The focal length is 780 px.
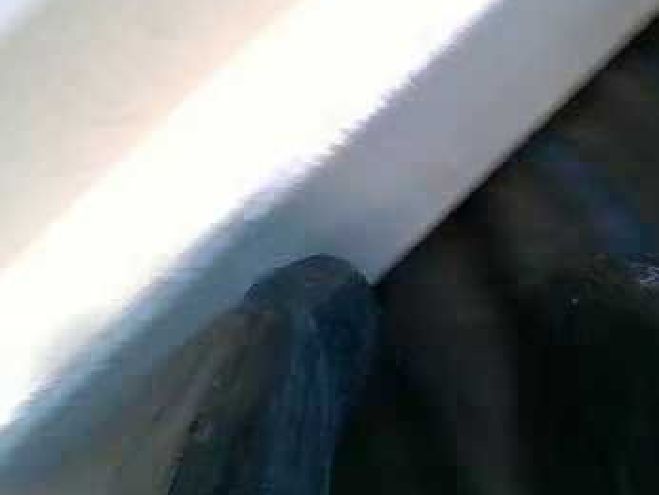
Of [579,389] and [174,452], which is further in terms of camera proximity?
[579,389]

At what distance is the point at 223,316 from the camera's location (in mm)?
90

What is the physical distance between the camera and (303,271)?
9.6 centimetres

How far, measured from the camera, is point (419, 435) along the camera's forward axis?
0.10 metres

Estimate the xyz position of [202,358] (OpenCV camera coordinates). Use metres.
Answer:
(-0.011, 0.010, 0.073)

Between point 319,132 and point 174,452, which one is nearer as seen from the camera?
point 174,452

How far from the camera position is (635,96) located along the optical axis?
0.11 m

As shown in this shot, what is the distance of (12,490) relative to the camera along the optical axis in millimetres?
88

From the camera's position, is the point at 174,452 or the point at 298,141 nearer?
the point at 174,452

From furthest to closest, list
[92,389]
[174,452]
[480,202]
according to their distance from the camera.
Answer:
[480,202] → [92,389] → [174,452]

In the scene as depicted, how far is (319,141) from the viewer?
0.317 ft

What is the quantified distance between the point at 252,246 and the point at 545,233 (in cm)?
3.9

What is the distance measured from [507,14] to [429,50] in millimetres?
11

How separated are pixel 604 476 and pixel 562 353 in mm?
16

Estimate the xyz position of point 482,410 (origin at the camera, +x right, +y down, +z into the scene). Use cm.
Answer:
(1.9, 2.0, 9.5)

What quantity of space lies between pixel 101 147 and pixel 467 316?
6.1cm

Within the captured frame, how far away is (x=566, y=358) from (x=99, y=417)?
0.180 ft

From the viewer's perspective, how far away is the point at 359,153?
0.323 feet

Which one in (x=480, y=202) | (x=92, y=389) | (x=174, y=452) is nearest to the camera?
(x=174, y=452)

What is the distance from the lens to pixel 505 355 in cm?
9.7

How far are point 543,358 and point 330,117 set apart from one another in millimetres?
40

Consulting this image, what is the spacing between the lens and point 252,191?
0.10 metres

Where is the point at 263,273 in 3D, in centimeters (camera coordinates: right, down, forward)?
(-0.8, 0.3, 9.8)
